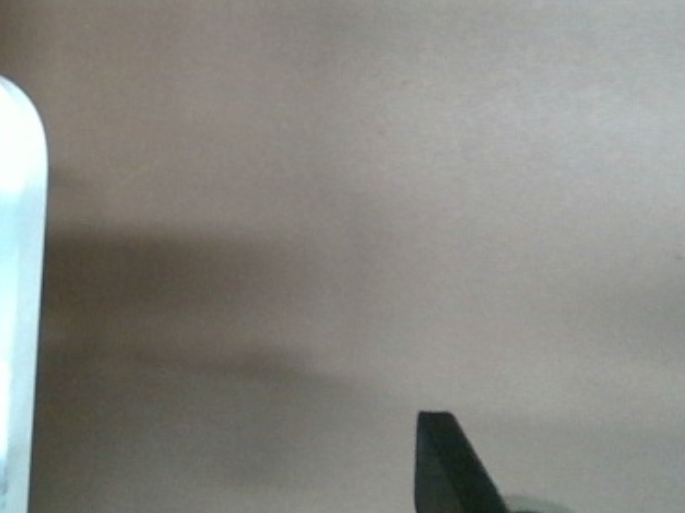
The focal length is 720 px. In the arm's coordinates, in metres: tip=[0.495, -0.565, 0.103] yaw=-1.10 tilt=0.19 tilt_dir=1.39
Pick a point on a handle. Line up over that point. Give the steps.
Handle: at (10, 319)
Where the gripper would land: (268, 346)
Gap right in the picture ≈ -0.027 m
Gap up in the picture ≈ 0.036 m
Picture right, in the arm's axes = (cos(yaw), sin(yaw)) = (cos(-1.10), sin(-1.10)) = (0.454, -0.891)
Picture up, in the arm's axes = (-sin(yaw), cos(yaw)) = (0.891, 0.454)
Move = gap right × picture right + gap up × picture up = -0.027 × (0.454, -0.891) + 0.036 × (0.891, 0.454) = (0.020, 0.040) m
Goal = tip + move = (0.495, -0.565) + (0.020, 0.040) = (0.515, -0.525) m
Length of the move = √(0.020² + 0.040²) = 0.045 m
Lined up already (within 0.02 m)? 0.045 ≥ 0.02, so no
